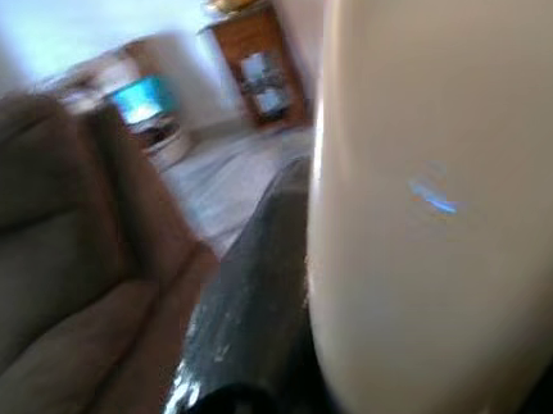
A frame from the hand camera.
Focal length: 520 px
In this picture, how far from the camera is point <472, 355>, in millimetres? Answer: 68 mm
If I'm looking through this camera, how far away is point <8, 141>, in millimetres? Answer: 918 mm
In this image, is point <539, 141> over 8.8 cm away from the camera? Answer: no
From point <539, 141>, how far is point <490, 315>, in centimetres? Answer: 2 cm
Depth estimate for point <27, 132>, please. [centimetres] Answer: 92 cm
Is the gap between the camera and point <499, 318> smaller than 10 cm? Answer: yes
